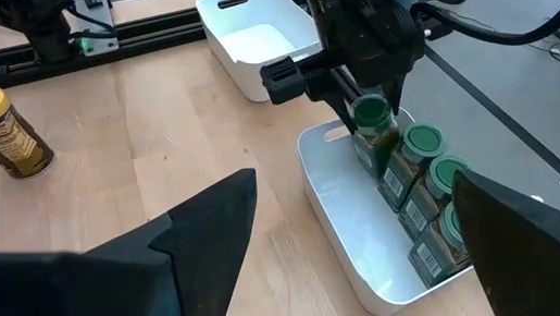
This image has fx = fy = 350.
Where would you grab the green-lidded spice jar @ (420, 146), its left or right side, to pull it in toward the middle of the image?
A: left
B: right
A
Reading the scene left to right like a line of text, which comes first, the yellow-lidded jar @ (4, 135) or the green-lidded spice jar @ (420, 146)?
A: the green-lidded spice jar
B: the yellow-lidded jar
B
